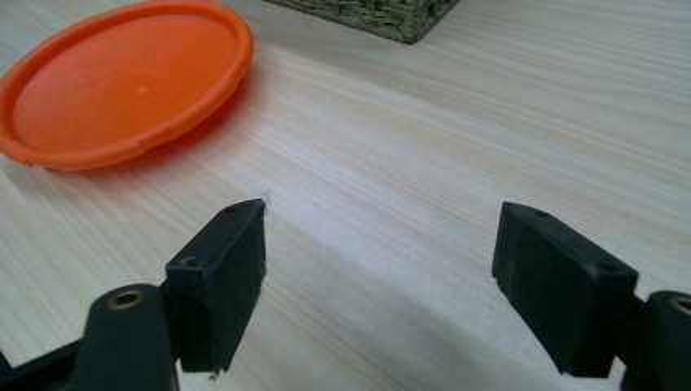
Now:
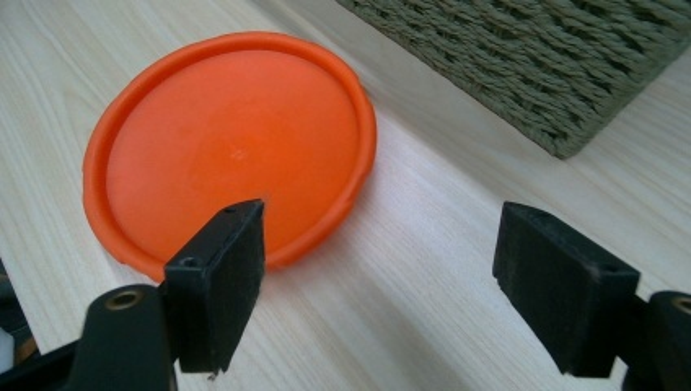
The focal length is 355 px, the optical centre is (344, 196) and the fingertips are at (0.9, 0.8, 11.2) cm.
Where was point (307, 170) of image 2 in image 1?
[201, 84]
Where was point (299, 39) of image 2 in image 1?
[189, 0]
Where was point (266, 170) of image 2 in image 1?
[167, 95]
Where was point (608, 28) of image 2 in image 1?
out of view
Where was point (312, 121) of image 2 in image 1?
[203, 54]
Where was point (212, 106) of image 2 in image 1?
[115, 61]
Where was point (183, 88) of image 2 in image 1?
[86, 52]
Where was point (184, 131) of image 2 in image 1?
[90, 81]
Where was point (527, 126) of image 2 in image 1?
[378, 26]
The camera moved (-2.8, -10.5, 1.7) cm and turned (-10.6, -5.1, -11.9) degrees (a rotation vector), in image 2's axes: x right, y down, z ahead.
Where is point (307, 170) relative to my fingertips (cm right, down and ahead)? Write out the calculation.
Match in image 1: (201, 84)
Lens distortion: small
With the camera's turn undone = (201, 84) rotated by (10.6, 5.1, 11.9) degrees = (260, -15)
Shift in y = -15 - 170 = -185 px
Pixels from centre = -15 - 196 = -211 px
Depth = (focal length · move down - pixels from centre · move ahead) / shift = (355 · (-10.5) - (-211) · 1.7) / (-185) = (-3727.5 - (-358.7)) / (-185) = -3368.8 / (-185) = 18.2 cm
Right of the camera = (x - centre x) · depth / focal length = (307 - 344) · 18.2 / 355 = -1.9 cm
Down from the camera = (y - centre y) · depth / focal length = (170 - 196) · 18.2 / 355 = -1.3 cm
From the fingertips = (right, down, depth) - fingertips = (-1.9, -1.3, 18.2) - (0.9, 0.8, 11.2) = (-2.8, -2.1, 7.0) cm
If I closed now, would that point be between the fingertips? no
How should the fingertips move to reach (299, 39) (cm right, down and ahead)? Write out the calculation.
Match in image 1: (189, 0)
Lens distortion: small
With the camera's turn undone = (189, 0) rotated by (10.6, 5.1, 11.9) degrees = (261, -117)
Shift in y = -117 - 39 = -156 px
Pixels from centre = -117 - 196 = -313 px
Depth = (focal length · move down - pixels from centre · move ahead) / shift = (355 · (-10.5) - (-313) · 1.7) / (-156) = (-3727.5 - (-532.1)) / (-156) = -3195.4 / (-156) = 20.5 cm
Right of the camera = (x - centre x) · depth / focal length = (299 - 344) · 20.5 / 355 = -2.6 cm
Down from the camera = (y - centre y) · depth / focal length = (39 - 196) · 20.5 / 355 = -9.1 cm
From the fingertips = (right, down, depth) - fingertips = (-2.6, -9.1, 20.5) - (0.9, 0.8, 11.2) = (-3.5, -9.9, 9.3) cm
If I closed now, would that point be between the fingertips? no
